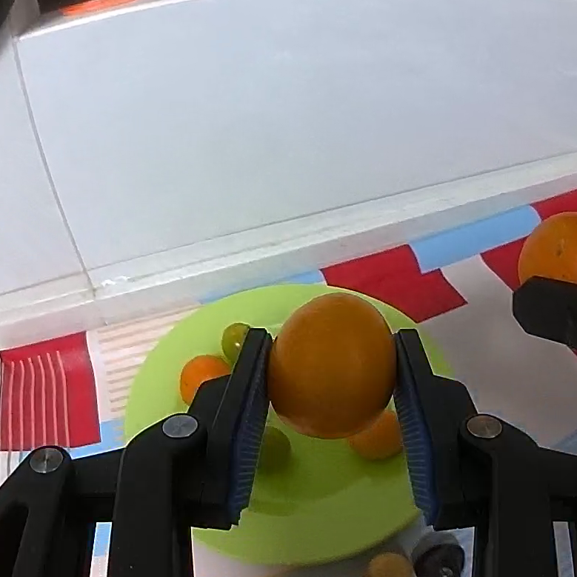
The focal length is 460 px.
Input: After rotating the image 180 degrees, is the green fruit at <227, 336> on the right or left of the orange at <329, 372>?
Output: right
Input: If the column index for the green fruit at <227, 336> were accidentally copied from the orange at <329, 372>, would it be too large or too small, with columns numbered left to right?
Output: too large
